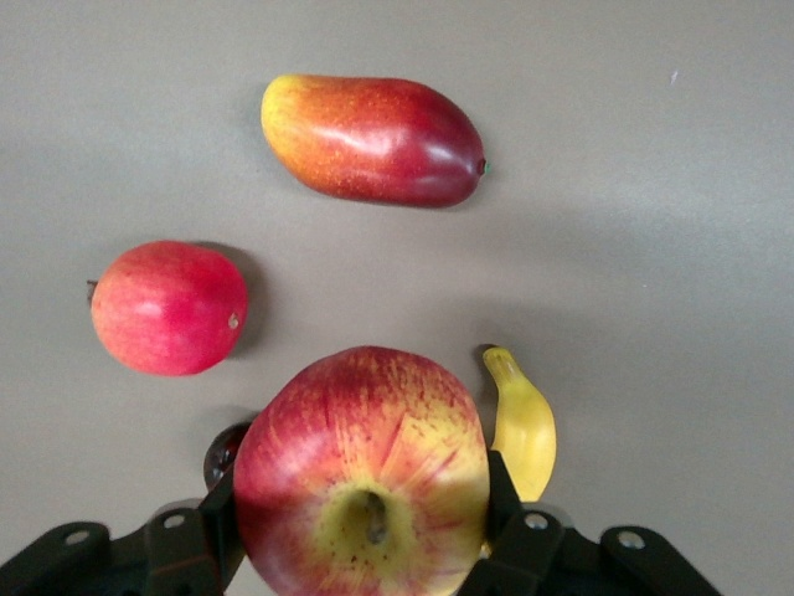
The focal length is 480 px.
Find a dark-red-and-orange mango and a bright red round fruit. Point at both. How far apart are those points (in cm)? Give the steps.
Dark-red-and-orange mango: pixel (372, 140), depth ≈ 23.3 cm
Bright red round fruit: pixel (168, 308), depth ≈ 24.2 cm
Offset across the image ≈ 13.2 cm
Depth offset = 24.2 - 23.3 = 0.9 cm
Straight-line distance = √(offset across the image² + depth offset²) = √(13.2² + 0.9²) = 13.2 cm
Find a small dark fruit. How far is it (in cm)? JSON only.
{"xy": [223, 450], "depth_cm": 28.5}
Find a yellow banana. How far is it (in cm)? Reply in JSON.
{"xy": [521, 428], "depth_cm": 29.5}
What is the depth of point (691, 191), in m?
0.292
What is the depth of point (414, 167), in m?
0.238
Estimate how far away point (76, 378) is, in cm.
32.3
